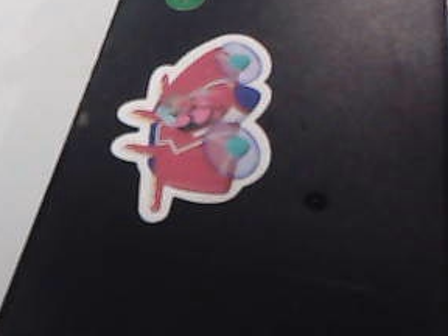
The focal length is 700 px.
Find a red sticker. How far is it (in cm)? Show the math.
Position in the image: (193, 128)
Opposite edges: (126, 161), (270, 97)
Size in pixels = sqrt((270 - 126)**2 + (161 - 97)**2) = 158 px
Physical size ~ 3.5 cm
Distance from the camera = focal length * physical size / size in pixels = 700 * 3.5 / 158 = 15.5 cm
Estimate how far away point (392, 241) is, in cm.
13.0
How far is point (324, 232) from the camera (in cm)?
13.2
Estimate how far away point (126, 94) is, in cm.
15.9
